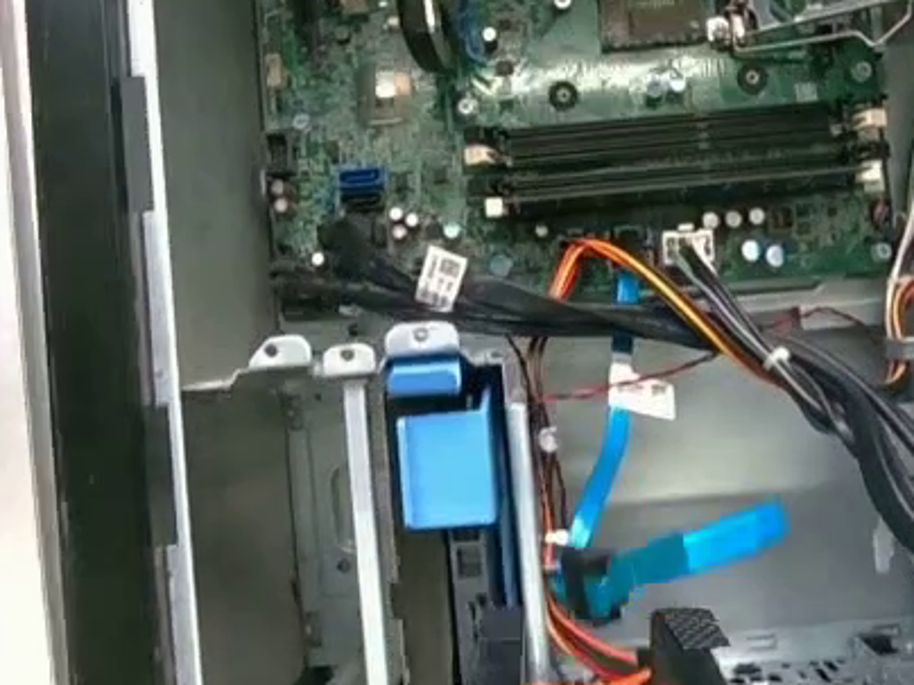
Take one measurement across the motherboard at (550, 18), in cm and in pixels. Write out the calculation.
Real size ≈ 25.0 cm
Edges: (259, 18), (903, 18)
Size in pixels = 903 - 259 = 644 px
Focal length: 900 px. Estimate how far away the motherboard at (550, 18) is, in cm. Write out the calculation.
Distance = focal length · real size / size in pixels = 900 · 25.0 / 644 = 34.9 cm
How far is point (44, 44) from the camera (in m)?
0.200
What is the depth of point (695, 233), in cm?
33.0
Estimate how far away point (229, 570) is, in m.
0.284
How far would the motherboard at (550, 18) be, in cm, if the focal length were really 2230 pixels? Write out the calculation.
Distance = focal length · real size / size in pixels = 2230 · 25.0 / 644 = 86.6 cm
